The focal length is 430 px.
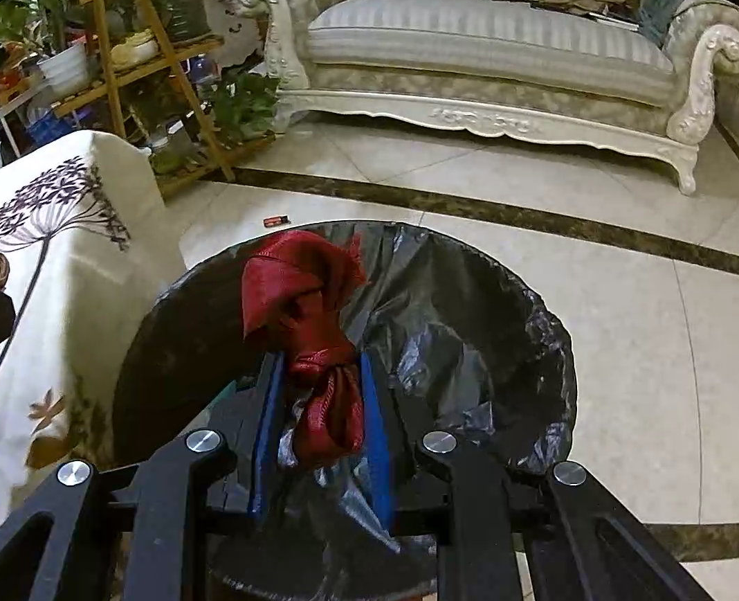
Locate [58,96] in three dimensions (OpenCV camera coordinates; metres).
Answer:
(-0.875, -0.563, 0.868)

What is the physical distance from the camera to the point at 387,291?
0.323 metres

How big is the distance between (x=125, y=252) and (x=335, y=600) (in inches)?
10.45

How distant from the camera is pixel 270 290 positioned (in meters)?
0.114

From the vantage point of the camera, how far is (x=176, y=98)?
3.864 feet

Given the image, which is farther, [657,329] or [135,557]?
[657,329]

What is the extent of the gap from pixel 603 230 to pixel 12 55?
6.964ft

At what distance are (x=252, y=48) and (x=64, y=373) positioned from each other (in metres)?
2.738

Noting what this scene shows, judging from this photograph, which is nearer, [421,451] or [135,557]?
[135,557]

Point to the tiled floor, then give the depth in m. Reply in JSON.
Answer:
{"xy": [669, 329], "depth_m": 0.877}

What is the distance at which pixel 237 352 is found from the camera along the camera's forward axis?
33.9 centimetres

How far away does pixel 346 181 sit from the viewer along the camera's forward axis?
1338 millimetres

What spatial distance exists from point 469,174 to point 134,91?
110.7 centimetres

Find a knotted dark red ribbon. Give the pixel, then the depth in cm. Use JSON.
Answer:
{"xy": [306, 314], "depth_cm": 11.8}

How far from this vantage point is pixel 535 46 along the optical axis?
1.058 metres

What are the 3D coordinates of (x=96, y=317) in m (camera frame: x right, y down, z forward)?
(-0.154, 0.013, 0.207)

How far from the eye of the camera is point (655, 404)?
0.757 meters

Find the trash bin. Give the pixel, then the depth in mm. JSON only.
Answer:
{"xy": [461, 336], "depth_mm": 310}

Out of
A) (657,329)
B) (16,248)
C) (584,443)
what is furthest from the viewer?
(657,329)

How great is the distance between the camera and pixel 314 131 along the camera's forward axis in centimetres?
156.8
